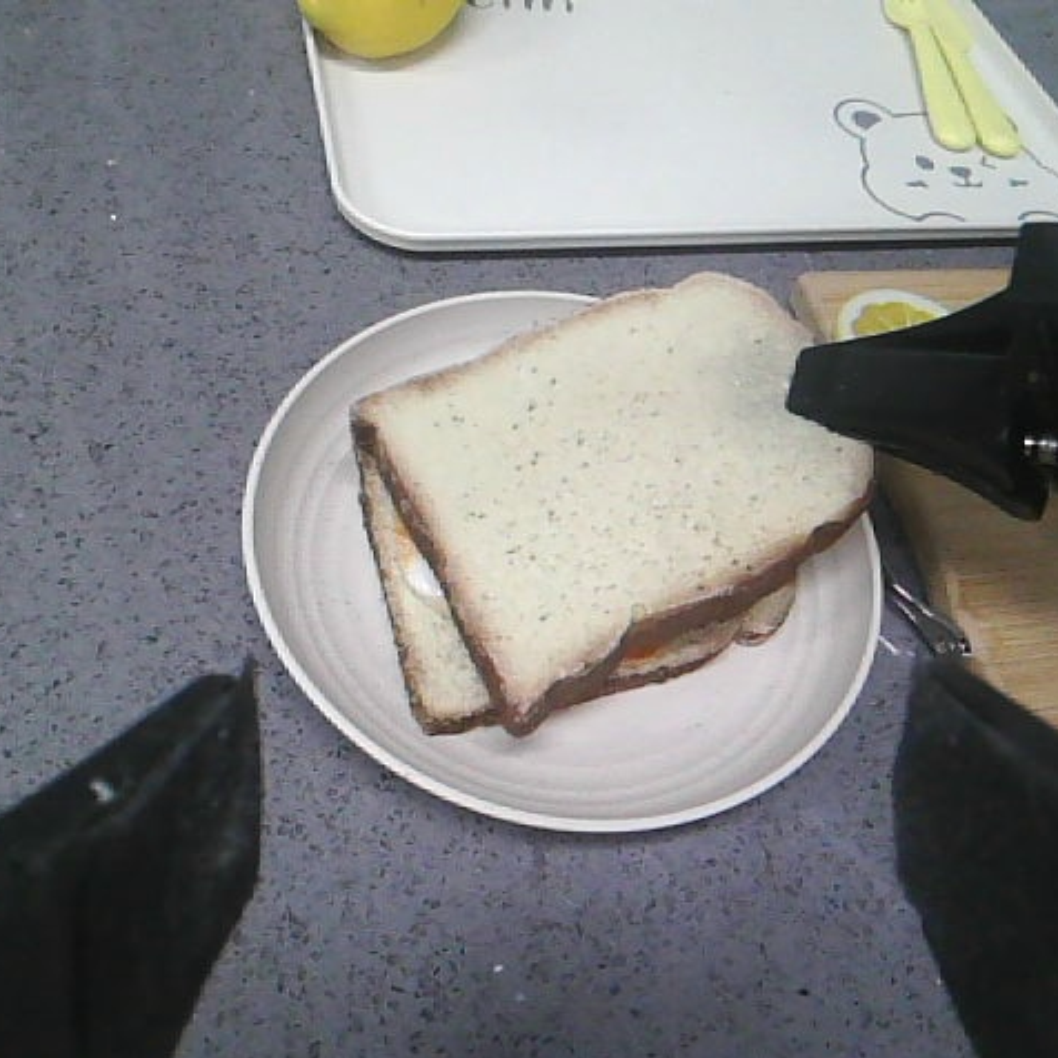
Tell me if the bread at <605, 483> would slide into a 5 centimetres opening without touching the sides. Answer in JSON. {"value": false}
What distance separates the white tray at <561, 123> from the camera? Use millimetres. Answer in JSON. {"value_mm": 498}
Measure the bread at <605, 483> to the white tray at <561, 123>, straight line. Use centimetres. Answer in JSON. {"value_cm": 24.3}
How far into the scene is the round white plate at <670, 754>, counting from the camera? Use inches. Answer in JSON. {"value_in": 12.5}
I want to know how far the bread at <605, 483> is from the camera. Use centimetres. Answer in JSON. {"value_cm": 32.0}
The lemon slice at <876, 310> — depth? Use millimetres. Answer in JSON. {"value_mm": 435}
